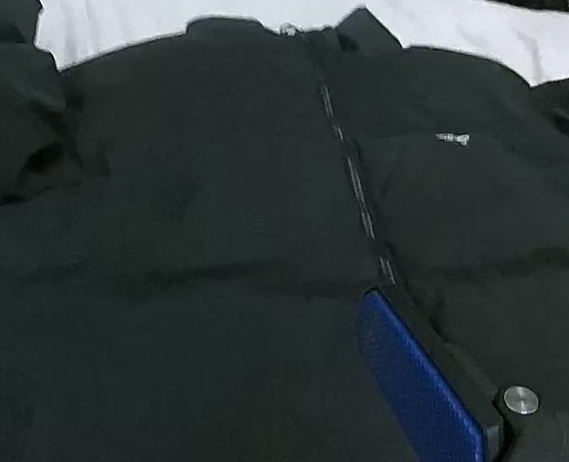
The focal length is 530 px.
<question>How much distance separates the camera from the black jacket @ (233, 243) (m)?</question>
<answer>0.309</answer>
